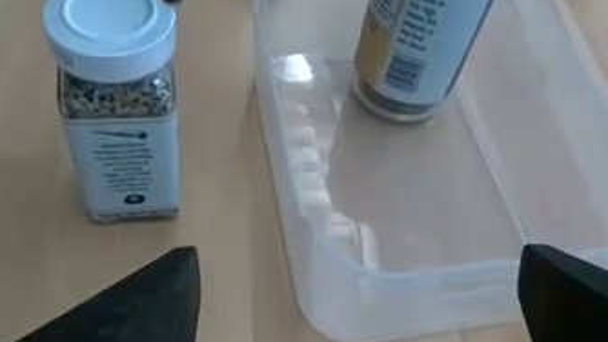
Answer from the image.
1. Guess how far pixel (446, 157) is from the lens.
32.7 cm
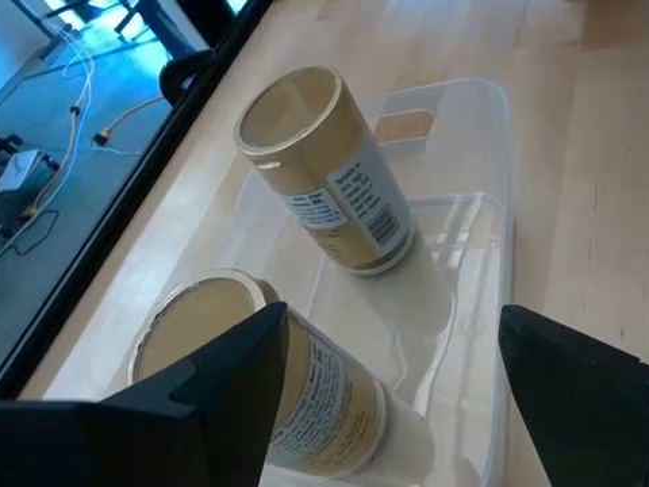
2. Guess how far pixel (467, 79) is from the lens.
33.6 cm
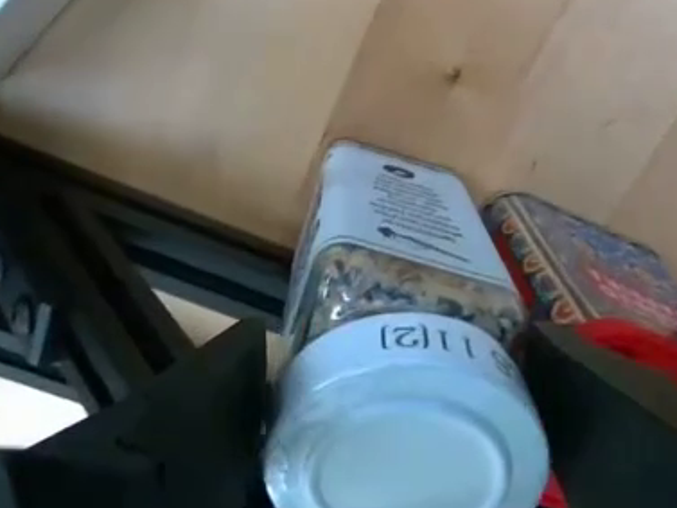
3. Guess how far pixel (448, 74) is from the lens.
17.1 cm
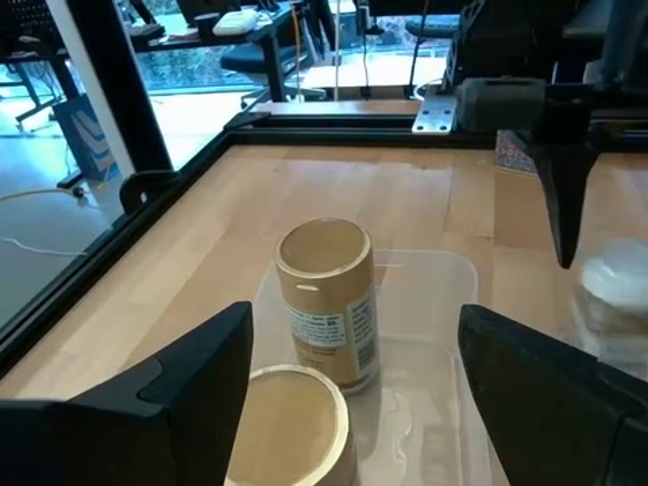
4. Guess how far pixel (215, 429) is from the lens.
7.7 cm
